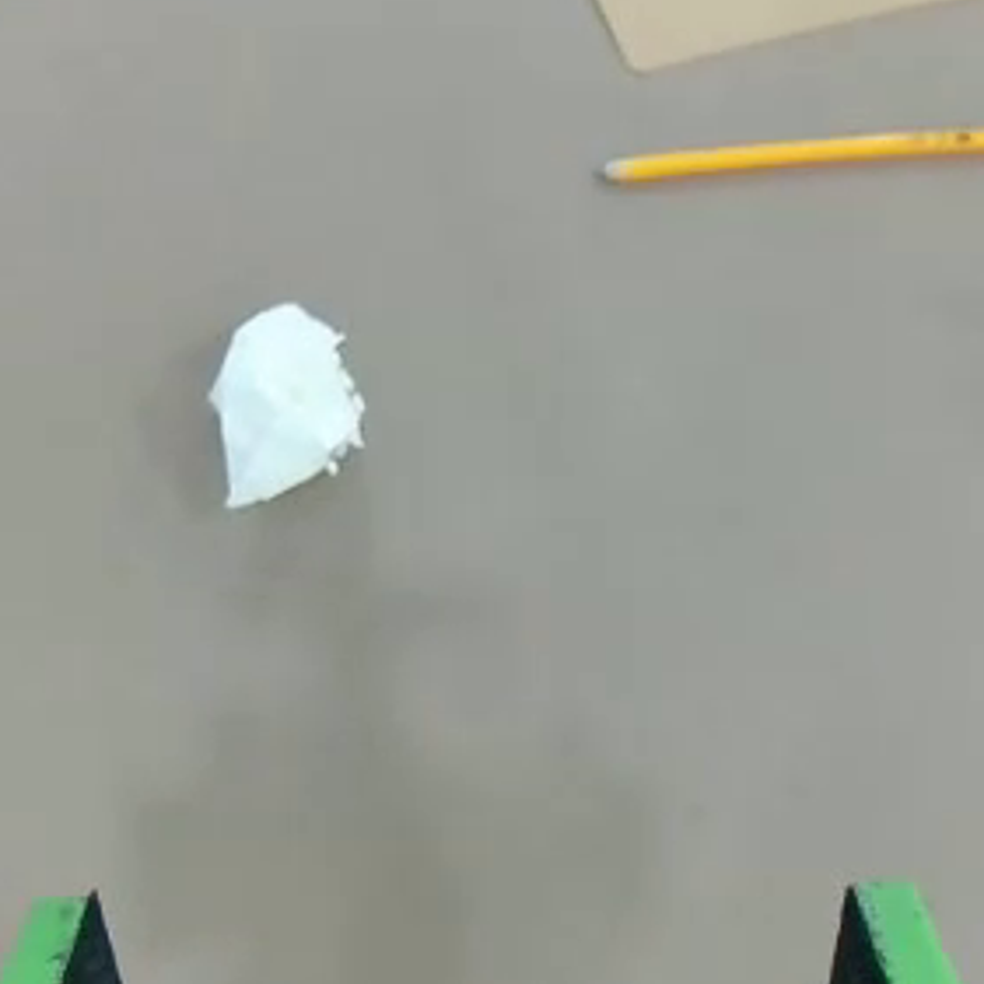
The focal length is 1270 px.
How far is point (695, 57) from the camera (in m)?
0.44
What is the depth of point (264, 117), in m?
0.42
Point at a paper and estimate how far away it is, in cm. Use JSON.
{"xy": [288, 400], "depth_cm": 37.0}
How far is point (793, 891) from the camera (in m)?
0.41
